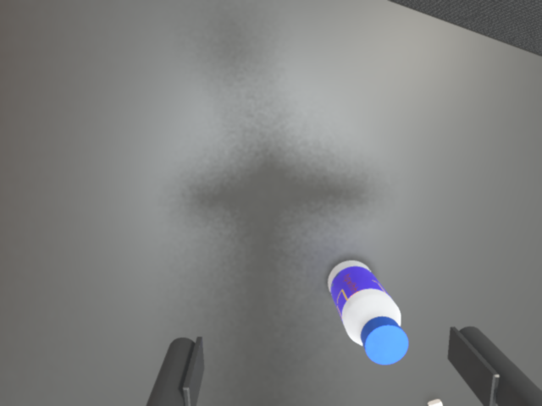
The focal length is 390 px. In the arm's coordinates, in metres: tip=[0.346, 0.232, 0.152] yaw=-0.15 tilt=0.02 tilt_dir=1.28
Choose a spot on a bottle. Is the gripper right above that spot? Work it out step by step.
Bottle: at (367, 312)
Spot straight below the gripper: (288, 221)
Gap right in the picture ≈ 0.051 m
Gap up in the picture ≈ -0.047 m
Picture right, in the arm's axes = (cos(yaw), sin(yaw)) = (cos(-0.15), sin(-0.15)) = (0.989, -0.149)
Picture up, in the arm's axes = (-sin(yaw), cos(yaw)) = (0.149, 0.989)
Move = gap right × picture right + gap up × picture up = 0.051 × (0.989, -0.149) + (-0.047) × (0.149, 0.989) = (0.043, -0.054) m
Target = tip + move = (0.346, 0.232) + (0.043, -0.054) = (0.389, 0.178) m
Distance to move = √(0.043² + (-0.054)²) = 0.069 m
Lined up (within 0.02 m)? 0.069 ≥ 0.02, so no
